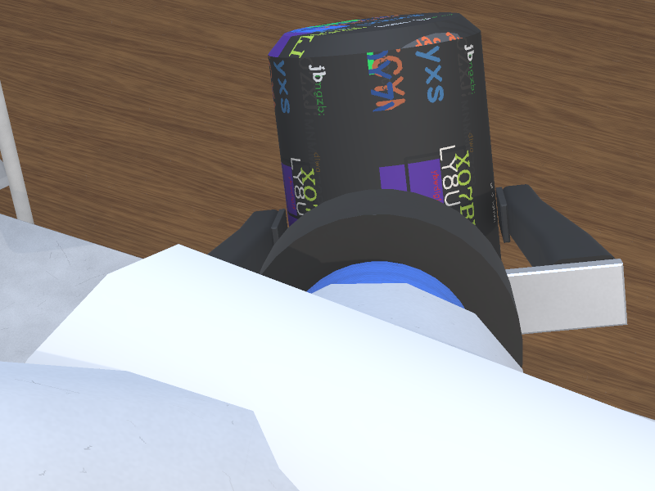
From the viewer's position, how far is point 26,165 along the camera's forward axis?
248.0 cm

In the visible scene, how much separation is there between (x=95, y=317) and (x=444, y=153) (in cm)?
26.7

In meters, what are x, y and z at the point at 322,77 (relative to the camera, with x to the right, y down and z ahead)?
(-0.002, -0.054, 0.453)

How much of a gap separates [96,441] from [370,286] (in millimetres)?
109

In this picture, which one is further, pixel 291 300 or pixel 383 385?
pixel 291 300

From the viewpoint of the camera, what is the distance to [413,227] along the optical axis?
0.331 meters

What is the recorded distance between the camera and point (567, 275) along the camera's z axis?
362mm

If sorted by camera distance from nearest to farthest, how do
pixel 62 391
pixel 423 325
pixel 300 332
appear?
pixel 62 391 → pixel 300 332 → pixel 423 325

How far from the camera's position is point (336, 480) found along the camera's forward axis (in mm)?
181

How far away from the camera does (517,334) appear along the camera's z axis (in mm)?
335

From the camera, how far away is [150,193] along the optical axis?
241.3cm

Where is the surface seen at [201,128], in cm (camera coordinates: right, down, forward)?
(-22.4, -20.9, 254.0)

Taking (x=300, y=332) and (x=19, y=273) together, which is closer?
(x=300, y=332)

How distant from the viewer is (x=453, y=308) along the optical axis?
27.3 centimetres

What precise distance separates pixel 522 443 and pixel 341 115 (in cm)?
27.9

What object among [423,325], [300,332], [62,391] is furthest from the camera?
[423,325]

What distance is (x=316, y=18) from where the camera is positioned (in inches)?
109.55

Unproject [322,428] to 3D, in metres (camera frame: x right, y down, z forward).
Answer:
(-0.001, 0.024, 0.187)

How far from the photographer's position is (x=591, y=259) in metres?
0.367

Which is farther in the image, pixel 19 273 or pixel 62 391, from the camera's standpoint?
pixel 19 273

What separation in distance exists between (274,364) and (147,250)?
83.95 inches

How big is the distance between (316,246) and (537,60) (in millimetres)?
2377
